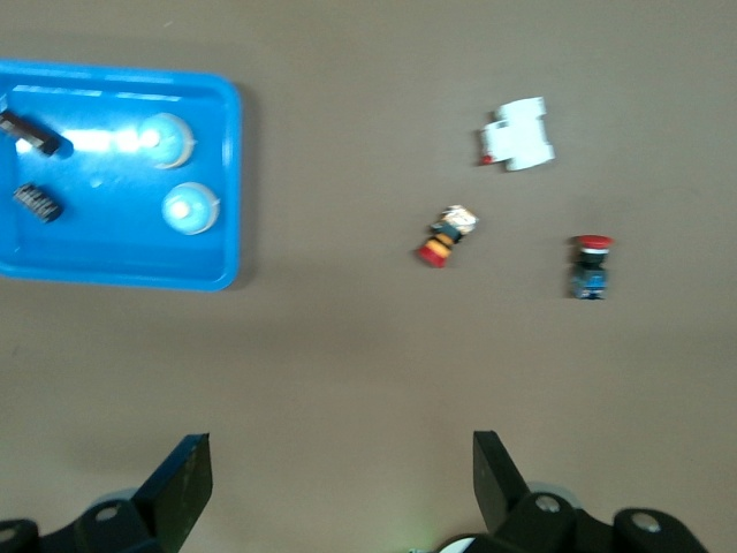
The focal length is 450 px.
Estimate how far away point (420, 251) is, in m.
0.560
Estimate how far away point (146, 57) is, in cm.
54.8
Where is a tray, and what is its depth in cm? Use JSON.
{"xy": [111, 236], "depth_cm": 59.0}
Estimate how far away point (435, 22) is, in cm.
53.1
